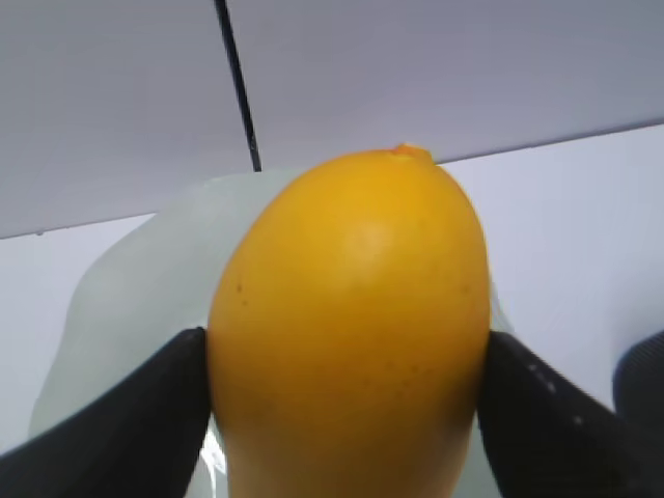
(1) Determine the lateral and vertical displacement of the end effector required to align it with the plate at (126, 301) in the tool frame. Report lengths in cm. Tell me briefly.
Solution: You'd move 10.4 cm to the left and 4.6 cm down.
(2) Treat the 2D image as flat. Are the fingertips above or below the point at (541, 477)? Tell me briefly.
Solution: The fingertips appear above the point at (541, 477) in the 2D image.
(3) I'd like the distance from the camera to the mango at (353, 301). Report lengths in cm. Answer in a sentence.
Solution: The distance between the lens and the mango at (353, 301) is 8.7 cm.
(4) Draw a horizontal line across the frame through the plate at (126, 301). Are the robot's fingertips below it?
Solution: Yes.
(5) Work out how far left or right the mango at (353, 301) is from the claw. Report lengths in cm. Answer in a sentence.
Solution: To line the gripper up with the mango at (353, 301), it needs to move 0.1 cm to the right.
